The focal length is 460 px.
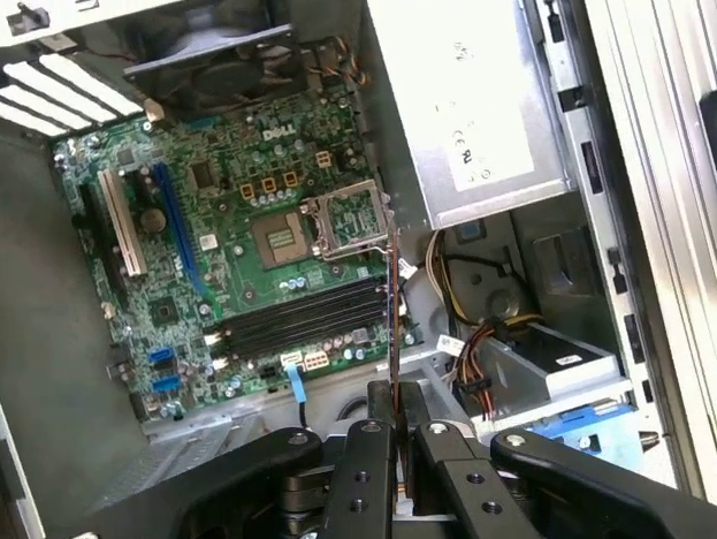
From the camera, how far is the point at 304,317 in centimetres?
37.7

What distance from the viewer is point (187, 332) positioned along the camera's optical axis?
0.381 m

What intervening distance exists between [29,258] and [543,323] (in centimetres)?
38.5

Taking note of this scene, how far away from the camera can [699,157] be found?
39.9 centimetres

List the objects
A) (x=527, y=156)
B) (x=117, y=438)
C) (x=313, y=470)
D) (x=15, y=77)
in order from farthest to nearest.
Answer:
(x=117, y=438) → (x=15, y=77) → (x=527, y=156) → (x=313, y=470)

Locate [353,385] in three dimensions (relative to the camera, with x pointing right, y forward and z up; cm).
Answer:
(-0.4, 40.1, -10.2)

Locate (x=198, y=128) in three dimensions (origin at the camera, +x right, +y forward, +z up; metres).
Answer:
(-0.131, 0.373, 0.116)

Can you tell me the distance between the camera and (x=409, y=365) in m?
0.393

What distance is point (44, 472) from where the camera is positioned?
270 millimetres

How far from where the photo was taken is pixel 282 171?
0.376 m

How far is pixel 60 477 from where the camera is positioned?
282mm

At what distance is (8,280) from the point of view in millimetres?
288

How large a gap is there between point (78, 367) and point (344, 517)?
12.81 inches

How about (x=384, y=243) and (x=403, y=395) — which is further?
(x=384, y=243)

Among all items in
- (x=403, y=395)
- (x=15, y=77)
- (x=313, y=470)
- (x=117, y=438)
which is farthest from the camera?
(x=117, y=438)

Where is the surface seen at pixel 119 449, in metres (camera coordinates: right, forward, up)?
(-0.185, 0.349, -0.139)

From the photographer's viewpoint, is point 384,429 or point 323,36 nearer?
point 384,429

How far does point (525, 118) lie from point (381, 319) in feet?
0.662

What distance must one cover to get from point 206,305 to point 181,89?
0.176 meters

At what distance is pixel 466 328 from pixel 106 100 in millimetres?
334

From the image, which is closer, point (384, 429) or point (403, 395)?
point (384, 429)

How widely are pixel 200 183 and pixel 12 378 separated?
187mm

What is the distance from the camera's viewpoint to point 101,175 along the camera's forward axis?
359mm
